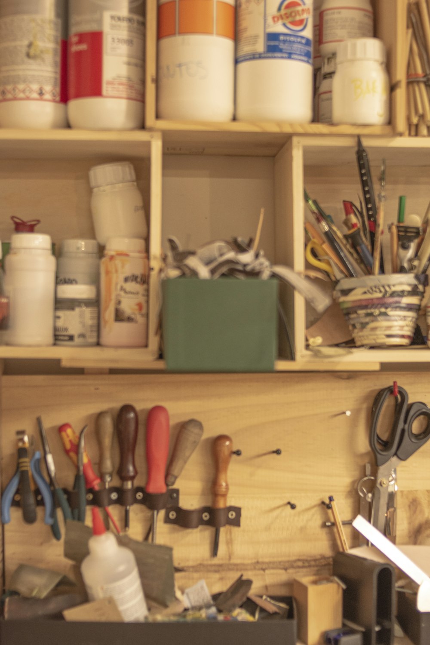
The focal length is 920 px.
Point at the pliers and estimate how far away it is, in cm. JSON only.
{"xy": [54, 483], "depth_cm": 120.8}
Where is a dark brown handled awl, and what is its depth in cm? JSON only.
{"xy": [127, 449], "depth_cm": 122.0}
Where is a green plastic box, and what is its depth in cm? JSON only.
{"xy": [219, 324], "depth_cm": 106.2}
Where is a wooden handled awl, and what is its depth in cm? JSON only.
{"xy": [221, 478], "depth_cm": 123.2}
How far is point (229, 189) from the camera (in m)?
1.261
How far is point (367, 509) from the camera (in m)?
1.244
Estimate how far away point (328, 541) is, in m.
1.258
